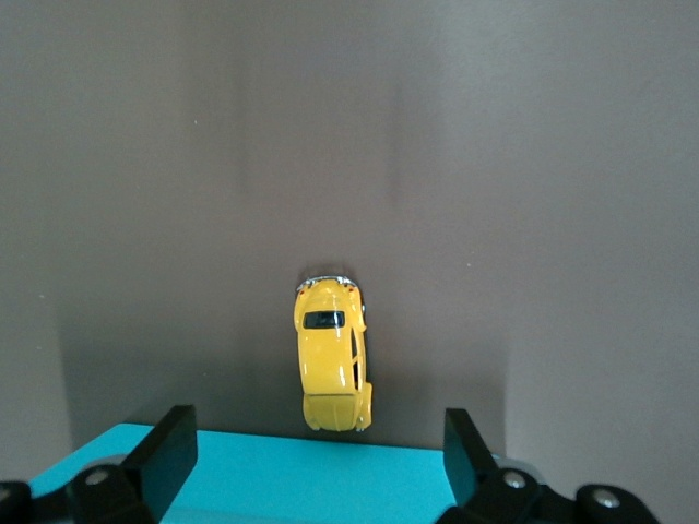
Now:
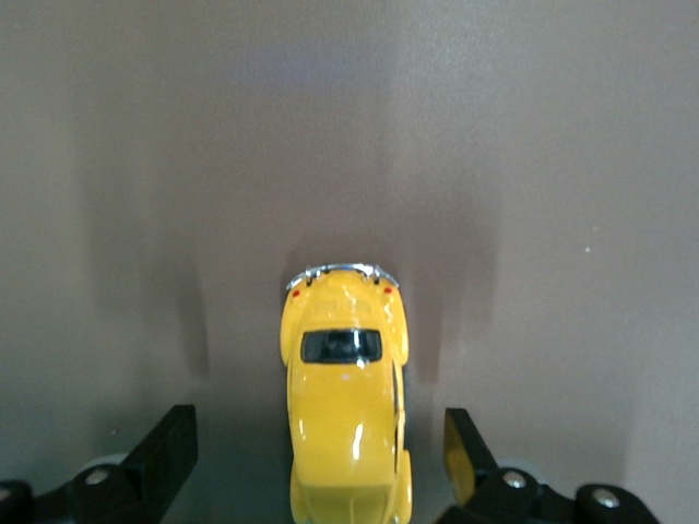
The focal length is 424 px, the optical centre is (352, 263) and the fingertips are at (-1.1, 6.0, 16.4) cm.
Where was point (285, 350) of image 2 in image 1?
[295, 324]
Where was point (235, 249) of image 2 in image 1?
[268, 269]
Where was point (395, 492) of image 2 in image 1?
[359, 404]
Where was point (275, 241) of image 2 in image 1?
[290, 264]
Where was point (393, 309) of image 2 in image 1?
[354, 300]
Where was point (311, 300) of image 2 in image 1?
[310, 296]
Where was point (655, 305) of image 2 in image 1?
[513, 298]
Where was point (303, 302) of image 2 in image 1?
[305, 297]
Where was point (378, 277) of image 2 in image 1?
[346, 283]
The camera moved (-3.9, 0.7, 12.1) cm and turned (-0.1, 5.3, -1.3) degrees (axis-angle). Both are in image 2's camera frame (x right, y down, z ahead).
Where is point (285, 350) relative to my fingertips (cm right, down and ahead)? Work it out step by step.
In image 1: (295, 324)
Lens distortion: small
With the camera's turn undone = (295, 324) rotated by (0.1, -5.3, 1.3) degrees = (253, 323)
Disparity in x = 253 - 285 = -32 px
Pixels from centre = 253 - 352 = -99 px
Depth = (focal length * move right - pixels from centre * move ahead) / disparity = (424 * (-3.9) - (-99) * 12.1) / (-32) = (-1653.6 - (-1197.9)) / (-32) = -455.7 / (-32) = 14.2 cm
Right of the camera = (x - centre x) * depth / focal length = (285 - 352) * 14.2 / 424 = -2.2 cm
Down from the camera = (y - centre y) * depth / focal length = (350 - 263) * 14.2 / 424 = 2.9 cm
From the fingertips = (right, down, depth) - fingertips = (-2.2, 2.9, 14.2) - (-1.1, 6.0, 16.4) = (-1.1, -3.1, -2.2) cm
Between the fingers? no
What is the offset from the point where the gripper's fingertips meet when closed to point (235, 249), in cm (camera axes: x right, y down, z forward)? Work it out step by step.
In image 1: (268, 269)
Lens distortion: small
With the camera's turn undone = (268, 269) rotated by (0.1, -5.3, 1.3) degrees = (226, 266)
Disparity in y = 266 - 249 = 17 px
Pixels from centre = 266 - 263 = 3 px
Depth = (focal length * move down - pixels from centre * move ahead) / disparity = (424 * 0.7 - 3 * 12.1) / 17 = (296.8 - 36.3) / 17 = 260.5 / 17 = 15.3 cm
Right of the camera = (x - centre x) * depth / focal length = (235 - 352) * 15.3 / 424 = -4.2 cm
Down from the camera = (y - centre y) * depth / focal length = (249 - 263) * 15.3 / 424 = -0.5 cm
From the fingertips = (right, down, depth) - fingertips = (-4.2, -0.5, 15.3) - (-1.1, 6.0, 16.4) = (-3.1, -6.5, -1.1) cm
Between the fingers? no
